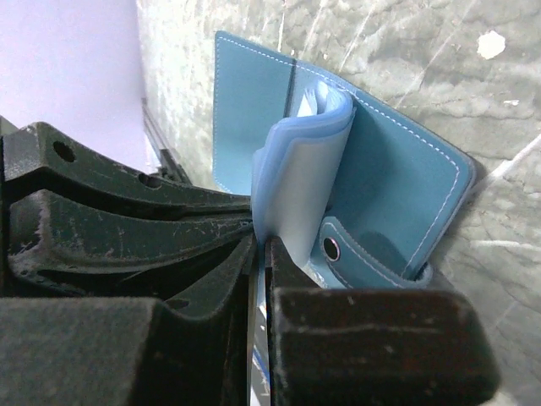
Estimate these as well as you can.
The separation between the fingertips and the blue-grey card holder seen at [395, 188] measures 5.8 cm.
